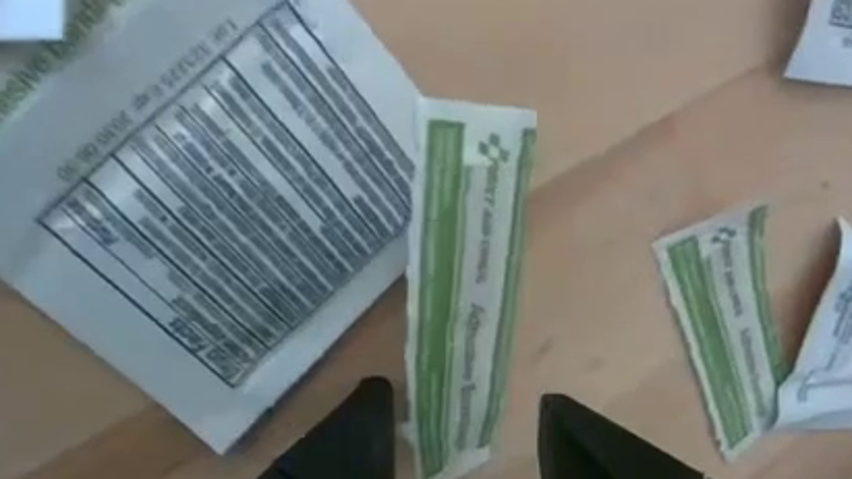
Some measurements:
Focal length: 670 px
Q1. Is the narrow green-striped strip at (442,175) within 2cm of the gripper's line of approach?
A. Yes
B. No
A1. B. No

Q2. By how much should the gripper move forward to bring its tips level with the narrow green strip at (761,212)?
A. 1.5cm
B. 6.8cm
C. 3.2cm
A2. C. 3.2cm

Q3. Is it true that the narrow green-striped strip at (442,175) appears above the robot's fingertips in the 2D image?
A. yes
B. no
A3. A. yes

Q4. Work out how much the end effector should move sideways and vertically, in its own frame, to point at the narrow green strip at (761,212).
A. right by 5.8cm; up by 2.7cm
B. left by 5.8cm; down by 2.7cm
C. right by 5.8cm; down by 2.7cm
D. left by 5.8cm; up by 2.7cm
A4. A. right by 5.8cm; up by 2.7cm

